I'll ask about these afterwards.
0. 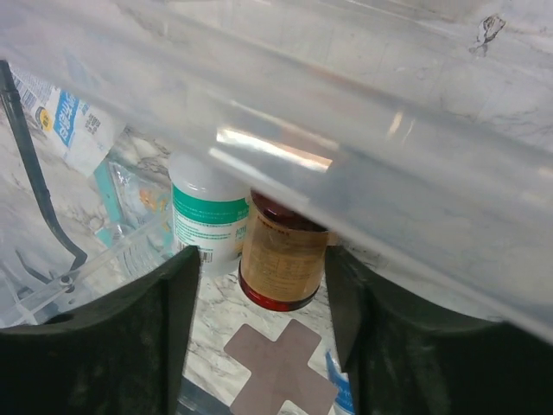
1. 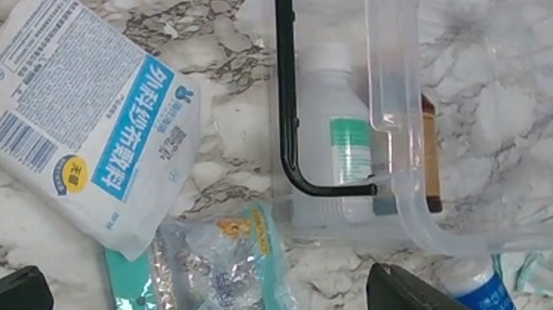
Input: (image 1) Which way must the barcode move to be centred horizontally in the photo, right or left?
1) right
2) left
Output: 1)
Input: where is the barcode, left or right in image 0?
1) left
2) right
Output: 1)
